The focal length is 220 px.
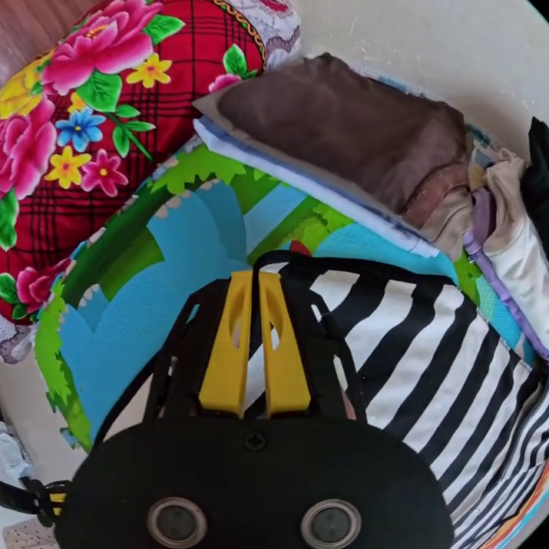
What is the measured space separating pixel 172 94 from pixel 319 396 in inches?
19.90

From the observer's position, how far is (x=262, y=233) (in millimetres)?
332

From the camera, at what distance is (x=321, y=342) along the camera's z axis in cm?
7.8

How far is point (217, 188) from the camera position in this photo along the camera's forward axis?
363 mm

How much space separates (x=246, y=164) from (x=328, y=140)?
161 millimetres

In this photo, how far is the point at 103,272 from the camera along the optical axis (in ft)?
1.058

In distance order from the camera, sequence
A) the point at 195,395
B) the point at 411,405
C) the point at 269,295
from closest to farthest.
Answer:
the point at 195,395
the point at 269,295
the point at 411,405

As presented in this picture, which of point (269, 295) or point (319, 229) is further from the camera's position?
point (319, 229)

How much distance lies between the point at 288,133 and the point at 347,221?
170 mm

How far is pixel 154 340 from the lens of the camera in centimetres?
28.9

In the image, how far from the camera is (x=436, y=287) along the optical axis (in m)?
0.268

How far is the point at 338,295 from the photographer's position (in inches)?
10.92

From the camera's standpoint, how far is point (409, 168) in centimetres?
23.9

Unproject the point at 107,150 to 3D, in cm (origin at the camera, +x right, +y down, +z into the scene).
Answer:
(-30.2, -23.1, 28.4)

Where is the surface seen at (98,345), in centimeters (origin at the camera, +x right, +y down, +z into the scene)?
(-30.5, 12.6, 28.7)

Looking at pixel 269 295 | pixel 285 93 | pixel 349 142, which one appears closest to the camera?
pixel 269 295

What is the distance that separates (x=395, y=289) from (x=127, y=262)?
43.3cm

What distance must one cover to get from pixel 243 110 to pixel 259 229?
0.731 feet

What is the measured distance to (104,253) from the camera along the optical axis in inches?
13.16

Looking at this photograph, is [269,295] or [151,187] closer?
[269,295]

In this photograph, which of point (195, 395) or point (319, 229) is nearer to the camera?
point (195, 395)

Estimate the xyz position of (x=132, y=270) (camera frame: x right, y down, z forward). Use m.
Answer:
(-0.244, -0.007, 0.323)

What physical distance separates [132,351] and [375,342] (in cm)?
36.1
